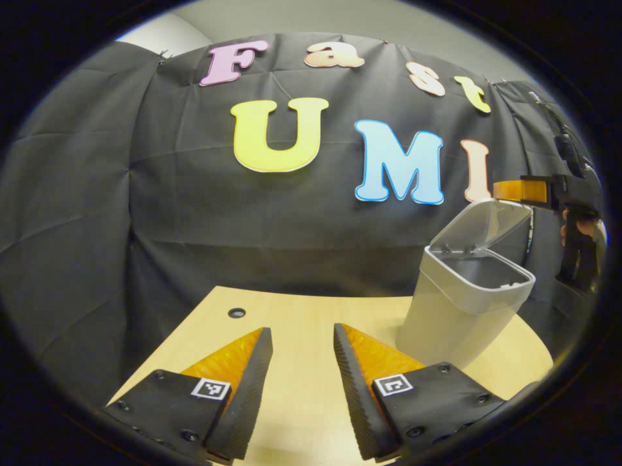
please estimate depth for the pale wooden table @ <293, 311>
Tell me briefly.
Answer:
Roughly 0.670 m from the viewpoint.
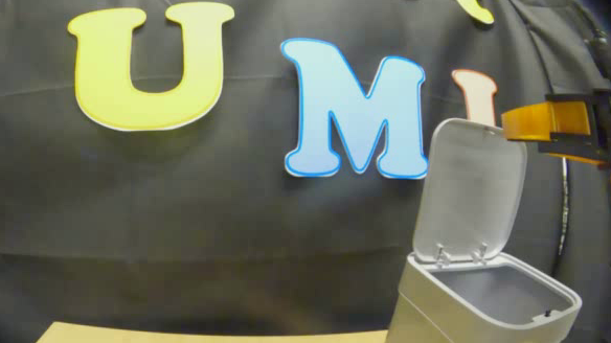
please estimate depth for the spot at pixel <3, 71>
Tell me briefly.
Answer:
Roughly 0.491 m from the viewpoint.
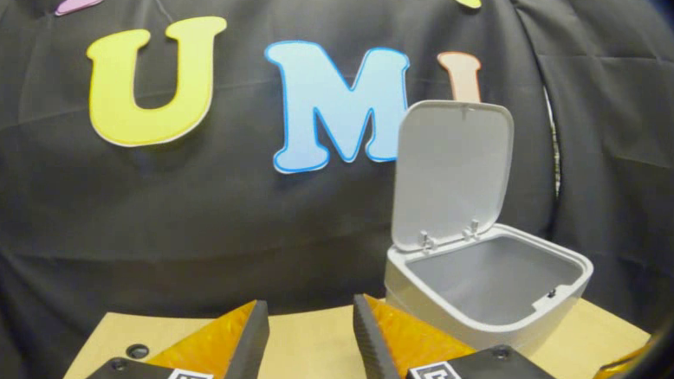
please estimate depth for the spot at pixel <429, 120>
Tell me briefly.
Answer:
Roughly 0.316 m from the viewpoint.
